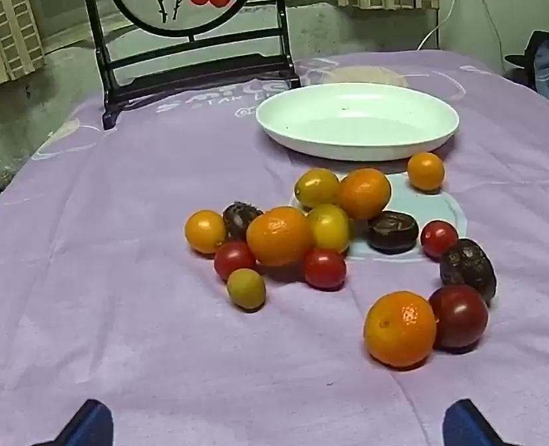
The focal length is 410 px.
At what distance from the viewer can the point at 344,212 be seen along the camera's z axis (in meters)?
0.303

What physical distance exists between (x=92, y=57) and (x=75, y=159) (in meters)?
0.897

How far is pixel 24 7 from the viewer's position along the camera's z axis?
3.253 feet

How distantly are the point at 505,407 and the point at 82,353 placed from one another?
266 millimetres

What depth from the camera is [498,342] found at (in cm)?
21.4

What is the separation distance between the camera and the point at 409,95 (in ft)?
1.818

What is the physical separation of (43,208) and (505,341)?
475 mm

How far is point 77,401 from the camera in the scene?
21.2 cm

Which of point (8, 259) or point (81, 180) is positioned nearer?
point (8, 259)

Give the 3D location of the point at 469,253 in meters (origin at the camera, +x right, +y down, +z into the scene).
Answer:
(0.122, 0.016, 0.235)

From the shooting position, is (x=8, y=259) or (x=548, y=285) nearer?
(x=548, y=285)

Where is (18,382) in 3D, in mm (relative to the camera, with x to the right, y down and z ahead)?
(-179, 103, 225)

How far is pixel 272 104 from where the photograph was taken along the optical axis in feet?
1.775

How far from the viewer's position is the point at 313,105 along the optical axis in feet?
1.889

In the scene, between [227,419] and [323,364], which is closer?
[227,419]

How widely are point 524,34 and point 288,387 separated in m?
1.713

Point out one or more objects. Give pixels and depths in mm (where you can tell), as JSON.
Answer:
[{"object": "cloth-covered table", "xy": [143, 396], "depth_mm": 213}, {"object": "white plate", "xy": [434, 128]}, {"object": "dark red tomato", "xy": [458, 316], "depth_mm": 208}, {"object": "lone orange", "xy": [426, 171], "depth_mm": 364}]

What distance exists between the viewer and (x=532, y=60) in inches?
44.12
